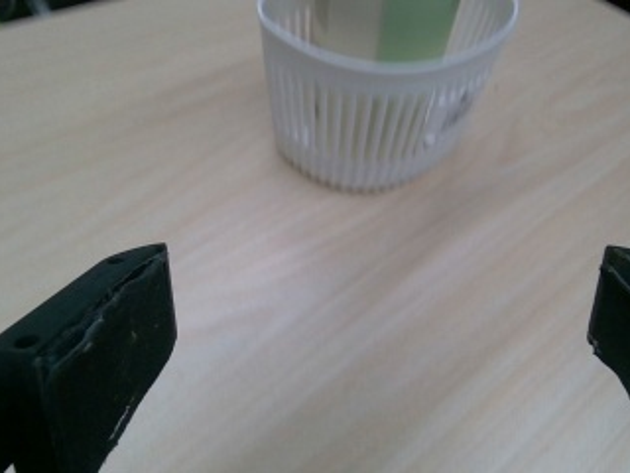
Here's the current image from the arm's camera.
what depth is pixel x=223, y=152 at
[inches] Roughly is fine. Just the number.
12
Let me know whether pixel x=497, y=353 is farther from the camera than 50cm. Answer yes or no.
no
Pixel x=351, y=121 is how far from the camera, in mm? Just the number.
243
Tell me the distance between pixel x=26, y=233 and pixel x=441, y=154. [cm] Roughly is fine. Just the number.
27
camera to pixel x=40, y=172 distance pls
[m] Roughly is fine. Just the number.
0.29
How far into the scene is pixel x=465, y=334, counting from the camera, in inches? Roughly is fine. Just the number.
9
